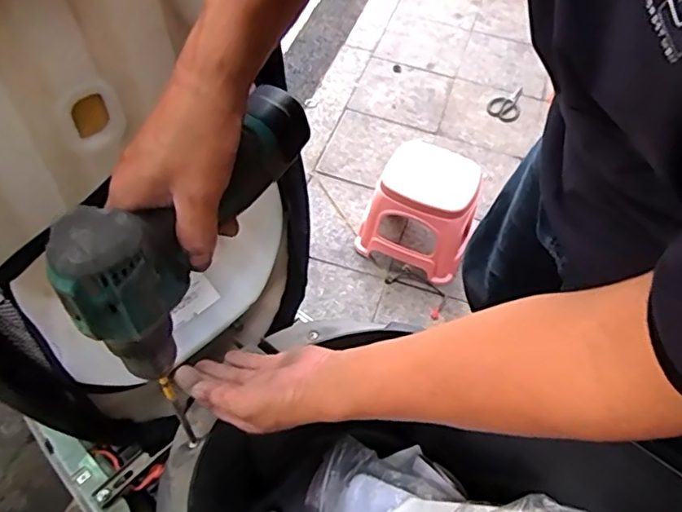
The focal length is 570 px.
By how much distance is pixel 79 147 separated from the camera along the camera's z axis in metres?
0.45

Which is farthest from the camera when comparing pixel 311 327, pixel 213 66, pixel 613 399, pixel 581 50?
pixel 311 327

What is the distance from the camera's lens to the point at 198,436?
0.53 metres

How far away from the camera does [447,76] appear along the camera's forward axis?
1881 millimetres

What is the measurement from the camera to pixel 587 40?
23.0 cm

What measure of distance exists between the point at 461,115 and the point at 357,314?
2.671 feet

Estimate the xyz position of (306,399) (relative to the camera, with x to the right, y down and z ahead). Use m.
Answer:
(-0.026, 0.110, 0.439)

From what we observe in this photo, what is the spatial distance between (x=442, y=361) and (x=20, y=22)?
346 millimetres

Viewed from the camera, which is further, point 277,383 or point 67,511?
point 67,511

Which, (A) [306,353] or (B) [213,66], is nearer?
(B) [213,66]

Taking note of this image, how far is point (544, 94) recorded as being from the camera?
6.062ft

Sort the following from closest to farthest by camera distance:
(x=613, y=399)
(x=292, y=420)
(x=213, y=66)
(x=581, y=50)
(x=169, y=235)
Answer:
1. (x=581, y=50)
2. (x=613, y=399)
3. (x=213, y=66)
4. (x=169, y=235)
5. (x=292, y=420)

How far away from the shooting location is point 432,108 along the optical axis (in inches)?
70.36

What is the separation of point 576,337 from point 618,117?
0.12m

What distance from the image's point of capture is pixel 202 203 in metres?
0.35

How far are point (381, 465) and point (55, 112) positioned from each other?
0.50m

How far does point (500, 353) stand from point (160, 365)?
23.8 centimetres

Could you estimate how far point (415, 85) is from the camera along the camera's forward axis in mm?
1829

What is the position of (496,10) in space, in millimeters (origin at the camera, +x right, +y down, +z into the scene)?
(583, -921, 2145)

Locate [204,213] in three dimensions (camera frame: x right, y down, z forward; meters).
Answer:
(-0.084, -0.026, 0.353)

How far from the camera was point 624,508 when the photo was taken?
46.9 centimetres

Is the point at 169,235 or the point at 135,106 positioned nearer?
the point at 169,235

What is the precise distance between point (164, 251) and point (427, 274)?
3.411ft
